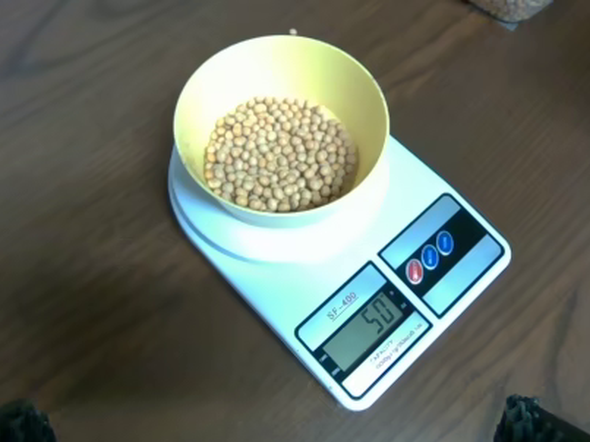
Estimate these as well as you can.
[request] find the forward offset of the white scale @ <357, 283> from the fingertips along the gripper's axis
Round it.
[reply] About 19 centimetres along the axis.
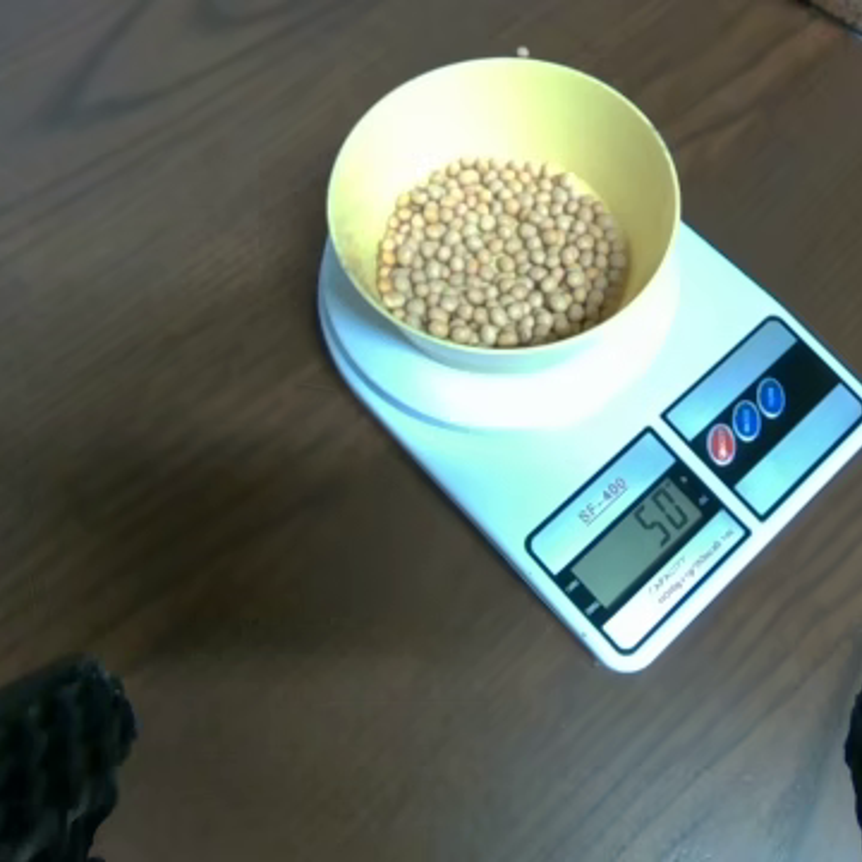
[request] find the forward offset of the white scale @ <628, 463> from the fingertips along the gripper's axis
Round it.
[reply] About 19 centimetres along the axis.
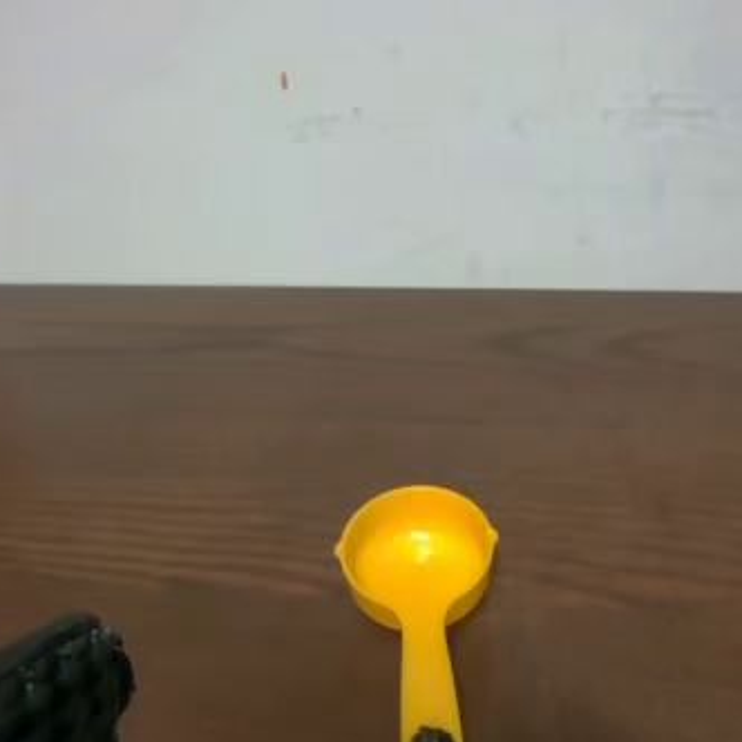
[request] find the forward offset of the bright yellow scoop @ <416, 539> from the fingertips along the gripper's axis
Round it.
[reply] About 20 centimetres along the axis.
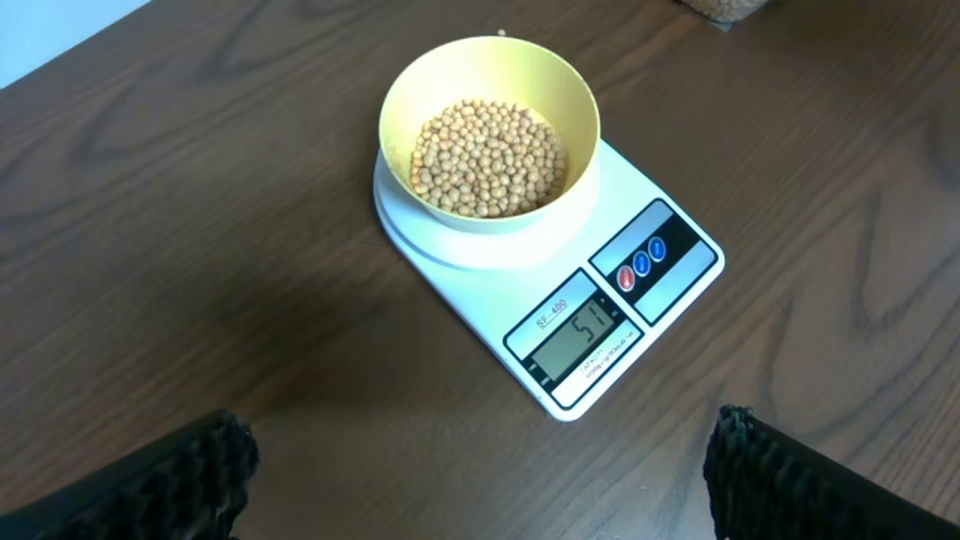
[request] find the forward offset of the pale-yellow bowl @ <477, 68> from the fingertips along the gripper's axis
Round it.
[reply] About 25 centimetres along the axis.
